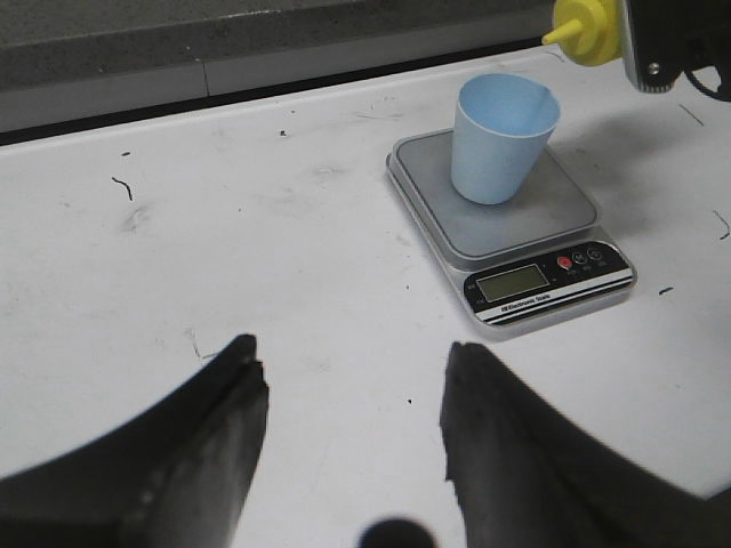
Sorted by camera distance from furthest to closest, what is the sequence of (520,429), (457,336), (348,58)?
(348,58) > (457,336) > (520,429)

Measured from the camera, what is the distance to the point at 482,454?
0.329ft

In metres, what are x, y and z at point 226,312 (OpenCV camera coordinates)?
(-0.106, 0.048, 0.426)

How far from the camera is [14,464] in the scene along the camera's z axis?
0.348 metres

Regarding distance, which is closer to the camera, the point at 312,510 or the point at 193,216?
the point at 312,510

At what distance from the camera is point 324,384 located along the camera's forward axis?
394 millimetres

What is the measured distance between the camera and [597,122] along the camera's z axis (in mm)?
603

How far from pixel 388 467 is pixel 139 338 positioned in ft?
0.652

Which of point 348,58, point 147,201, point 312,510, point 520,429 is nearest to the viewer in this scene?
point 520,429

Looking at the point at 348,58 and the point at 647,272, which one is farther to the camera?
the point at 348,58

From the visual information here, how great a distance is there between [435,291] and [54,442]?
11.16 inches

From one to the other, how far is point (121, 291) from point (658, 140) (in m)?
0.537

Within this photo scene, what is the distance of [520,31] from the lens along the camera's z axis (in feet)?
2.197

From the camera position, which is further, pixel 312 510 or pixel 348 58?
pixel 348 58

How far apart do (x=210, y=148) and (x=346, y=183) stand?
13.6cm

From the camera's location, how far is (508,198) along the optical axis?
46.2 cm

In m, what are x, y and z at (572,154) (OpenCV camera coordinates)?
(0.208, -0.095, 0.568)

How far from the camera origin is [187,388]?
0.305 feet

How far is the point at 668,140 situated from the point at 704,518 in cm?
61.2

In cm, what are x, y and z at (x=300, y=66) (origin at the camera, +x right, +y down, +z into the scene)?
(-6.9, -19.1, 59.0)

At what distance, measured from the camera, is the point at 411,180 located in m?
0.475

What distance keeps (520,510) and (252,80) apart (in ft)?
1.832

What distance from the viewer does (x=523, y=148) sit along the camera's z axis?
0.402 meters
